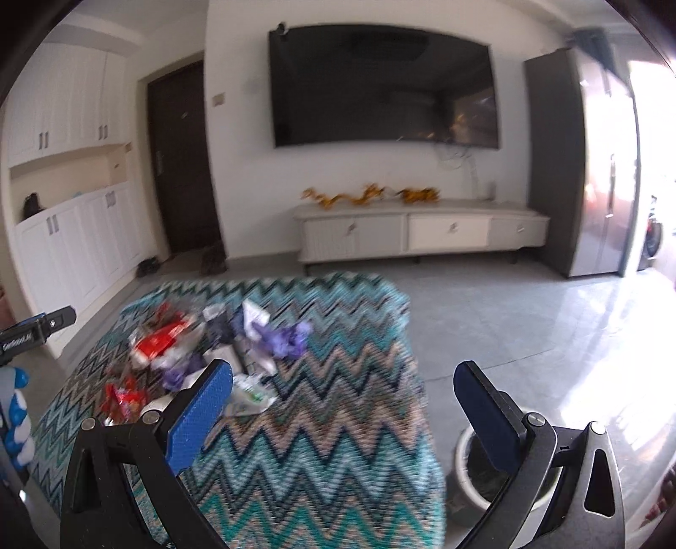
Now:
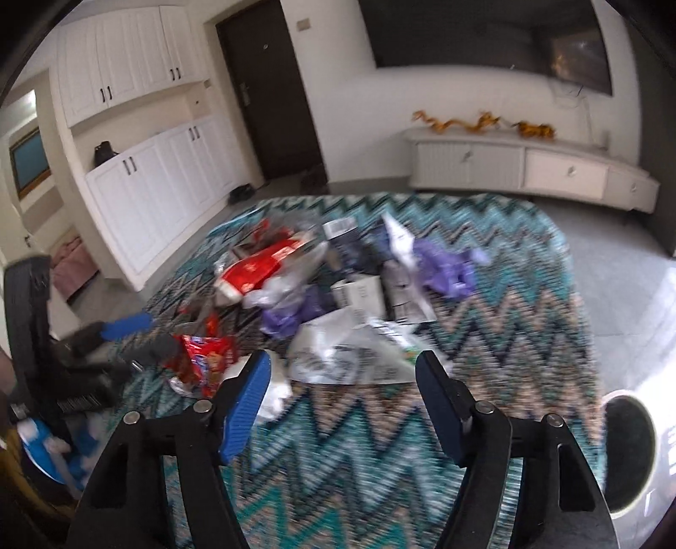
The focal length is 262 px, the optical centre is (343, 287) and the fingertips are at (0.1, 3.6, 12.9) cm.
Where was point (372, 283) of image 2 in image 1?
[228, 350]
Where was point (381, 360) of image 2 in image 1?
[236, 400]
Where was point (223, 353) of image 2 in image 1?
[139, 401]
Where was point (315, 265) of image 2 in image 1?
[198, 339]
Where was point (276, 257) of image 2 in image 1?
[172, 333]
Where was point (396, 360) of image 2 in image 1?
[245, 399]
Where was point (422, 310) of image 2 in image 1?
[264, 367]
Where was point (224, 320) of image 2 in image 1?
[139, 380]
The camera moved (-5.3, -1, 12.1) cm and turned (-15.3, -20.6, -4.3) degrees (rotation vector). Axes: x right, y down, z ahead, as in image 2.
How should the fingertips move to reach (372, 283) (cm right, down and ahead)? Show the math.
Match in image 1: (228, 350)
Lens distortion: too large to triangulate
Depth ≈ 21.1 cm
Right of the camera = (x - centre x) * depth / focal length = (372 - 343) * 21.1 / 262 = 2.3 cm
Down from the camera = (y - centre y) * depth / focal length = (283 - 287) * 21.1 / 262 = -0.3 cm
From the fingertips = (right, down, depth) - fingertips = (2.3, -0.3, 21.1) - (0.1, 3.6, 12.9) = (2.2, -3.9, 8.2) cm
Is that point where the fingertips would close? no
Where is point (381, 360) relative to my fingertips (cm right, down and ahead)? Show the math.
Match in image 1: (236, 400)
Lens distortion: too large to triangulate
Depth ≈ 19.1 cm
Right of the camera ≈ 2.9 cm
Down from the camera ≈ 5.5 cm
From the fingertips = (right, down, depth) - fingertips = (2.9, 5.5, 19.1) - (0.1, 3.6, 12.9) = (2.8, 1.9, 6.2) cm
Is that point where the fingertips would close? no
